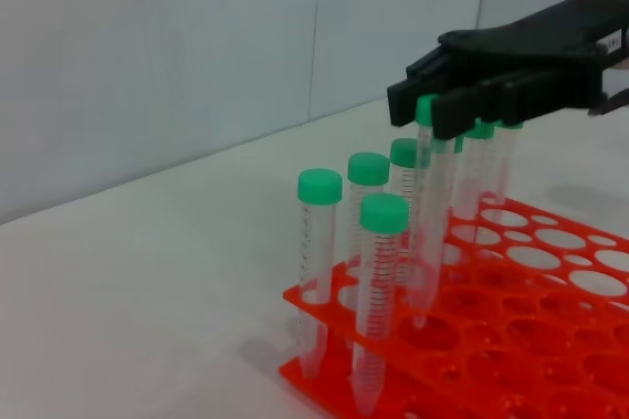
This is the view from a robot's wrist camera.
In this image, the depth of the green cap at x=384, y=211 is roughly 11.4 in.
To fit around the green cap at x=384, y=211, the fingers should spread 0.8 in.
